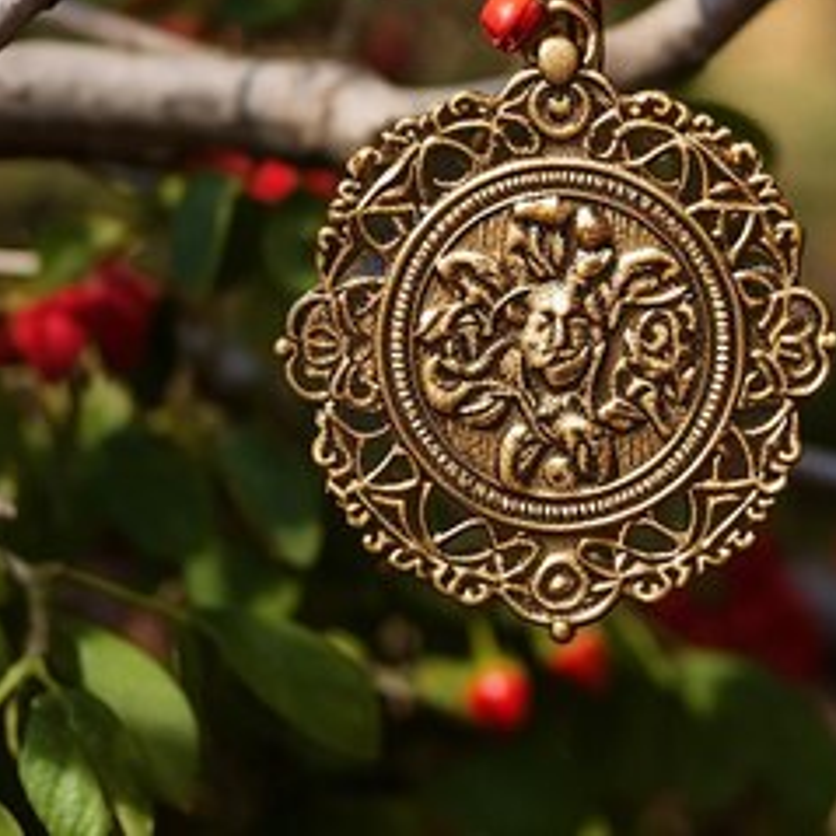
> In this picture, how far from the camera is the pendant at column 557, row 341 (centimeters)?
I'd say 39.1cm.
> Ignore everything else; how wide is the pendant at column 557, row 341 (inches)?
That'd be about 2.2in.
